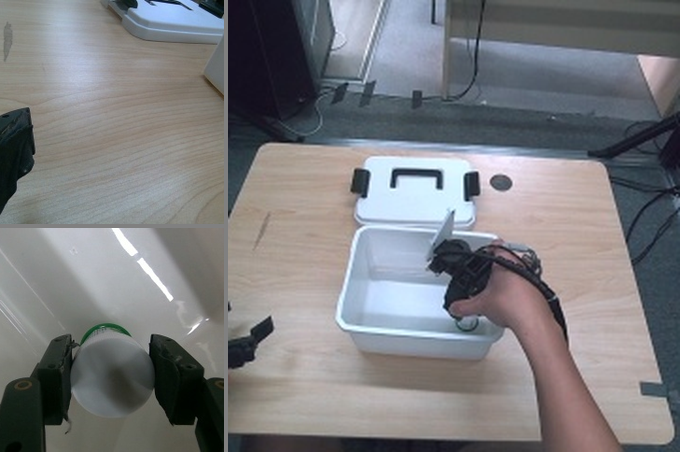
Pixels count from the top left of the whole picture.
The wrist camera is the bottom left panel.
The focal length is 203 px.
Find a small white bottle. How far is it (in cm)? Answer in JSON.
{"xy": [112, 375], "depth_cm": 8.6}
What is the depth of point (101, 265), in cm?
15.2
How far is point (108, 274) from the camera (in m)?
0.153
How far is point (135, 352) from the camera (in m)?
0.087
